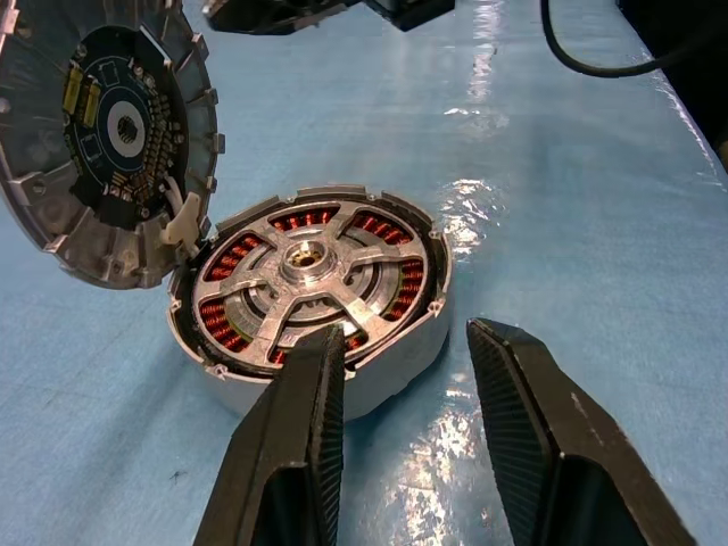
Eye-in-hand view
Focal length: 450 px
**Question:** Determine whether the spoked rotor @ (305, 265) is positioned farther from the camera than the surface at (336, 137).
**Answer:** No

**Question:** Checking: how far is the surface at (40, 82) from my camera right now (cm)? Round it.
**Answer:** 10 centimetres, roughly.

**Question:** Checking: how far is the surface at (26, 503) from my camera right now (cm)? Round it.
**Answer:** Depth: 13 centimetres.

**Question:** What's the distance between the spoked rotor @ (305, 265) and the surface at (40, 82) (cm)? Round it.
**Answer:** Roughly 9 centimetres.

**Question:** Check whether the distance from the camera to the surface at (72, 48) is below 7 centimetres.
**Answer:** No

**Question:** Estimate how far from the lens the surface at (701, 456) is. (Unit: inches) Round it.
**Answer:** 5 inches, roughly.

